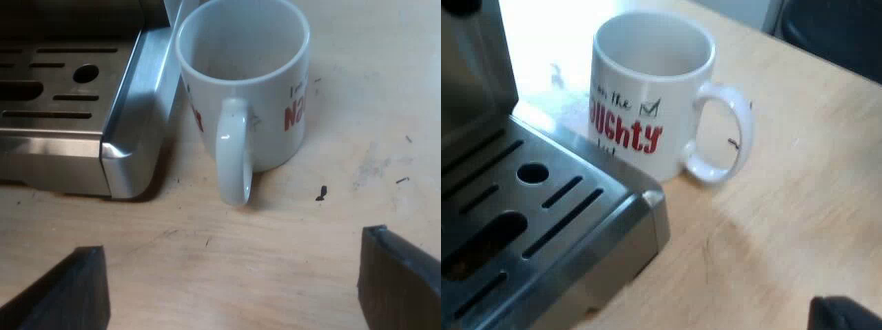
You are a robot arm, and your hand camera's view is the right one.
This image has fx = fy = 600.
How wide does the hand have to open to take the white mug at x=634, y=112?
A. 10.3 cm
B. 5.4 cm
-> A
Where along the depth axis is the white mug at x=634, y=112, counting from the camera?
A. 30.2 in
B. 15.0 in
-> B
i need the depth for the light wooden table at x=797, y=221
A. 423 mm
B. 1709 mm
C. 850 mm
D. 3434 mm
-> A
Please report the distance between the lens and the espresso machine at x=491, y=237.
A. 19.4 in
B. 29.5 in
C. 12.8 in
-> C
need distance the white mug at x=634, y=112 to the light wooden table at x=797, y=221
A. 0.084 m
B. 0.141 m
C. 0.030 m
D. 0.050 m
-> B
